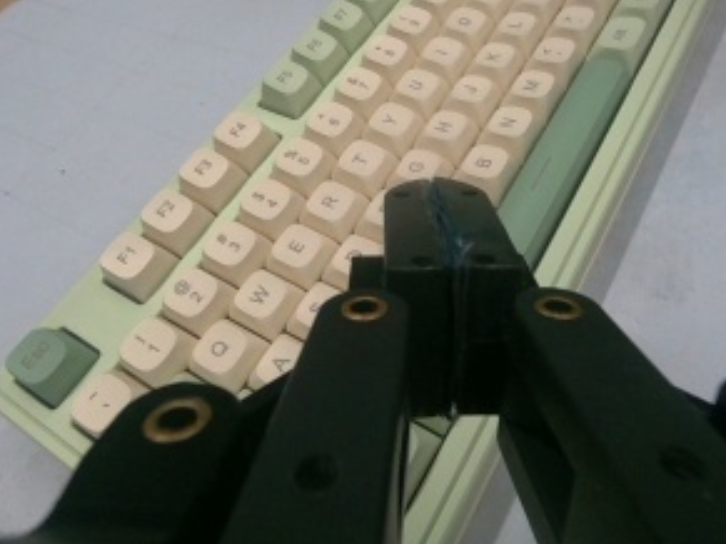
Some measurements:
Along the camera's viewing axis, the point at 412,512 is 0.129 m out.
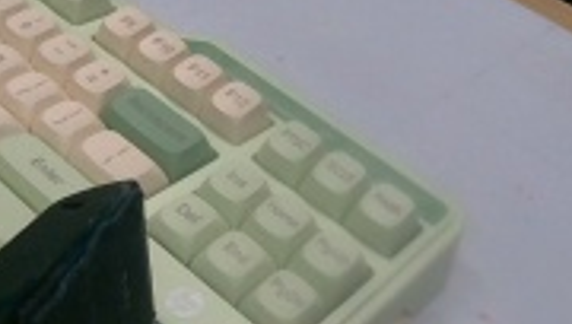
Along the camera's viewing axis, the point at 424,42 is 0.383 m out.
